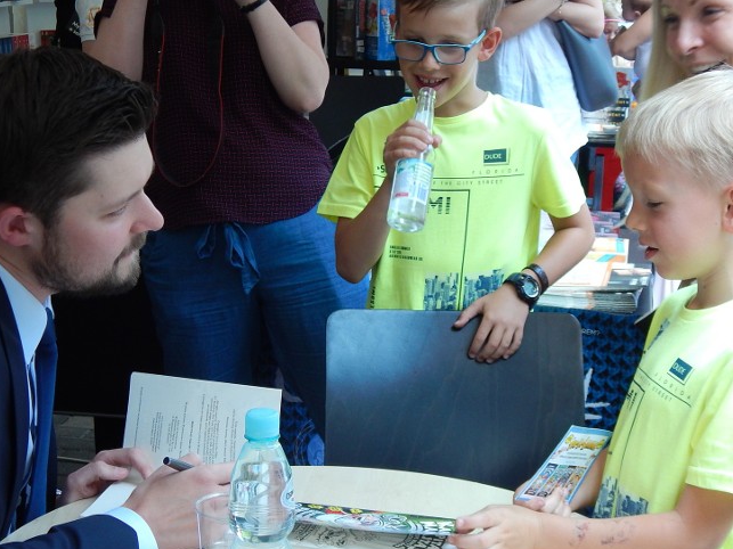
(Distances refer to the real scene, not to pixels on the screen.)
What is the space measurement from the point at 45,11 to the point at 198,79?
394 cm

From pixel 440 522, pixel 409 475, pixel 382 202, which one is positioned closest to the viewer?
pixel 440 522

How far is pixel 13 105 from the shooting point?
1286 millimetres

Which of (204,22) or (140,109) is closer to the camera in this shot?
(140,109)

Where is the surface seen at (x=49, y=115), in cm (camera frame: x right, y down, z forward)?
(-41, -20, 130)

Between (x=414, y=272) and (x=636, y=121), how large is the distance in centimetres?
66

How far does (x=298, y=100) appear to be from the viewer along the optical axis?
7.28ft

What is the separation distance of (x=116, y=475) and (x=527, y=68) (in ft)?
6.03

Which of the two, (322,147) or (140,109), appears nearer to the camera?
(140,109)

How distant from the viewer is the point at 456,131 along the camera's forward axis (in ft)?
6.78

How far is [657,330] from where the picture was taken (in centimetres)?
161

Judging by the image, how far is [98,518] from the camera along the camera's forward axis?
1.24 metres

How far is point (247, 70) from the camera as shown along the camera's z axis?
86.4 inches

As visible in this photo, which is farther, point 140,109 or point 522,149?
point 522,149

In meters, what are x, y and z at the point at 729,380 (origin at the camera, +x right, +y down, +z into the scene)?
(0.46, 0.14, 1.32)

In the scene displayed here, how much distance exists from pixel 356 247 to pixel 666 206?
694mm

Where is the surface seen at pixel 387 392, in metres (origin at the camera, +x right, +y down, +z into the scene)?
(0.04, 0.22, 1.91)

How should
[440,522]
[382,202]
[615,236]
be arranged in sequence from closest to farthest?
[440,522] → [382,202] → [615,236]

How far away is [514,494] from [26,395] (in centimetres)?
69

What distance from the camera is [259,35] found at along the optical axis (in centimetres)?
213

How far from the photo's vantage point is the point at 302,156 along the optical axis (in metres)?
2.29

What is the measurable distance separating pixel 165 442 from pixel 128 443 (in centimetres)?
7

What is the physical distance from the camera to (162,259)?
7.36 ft
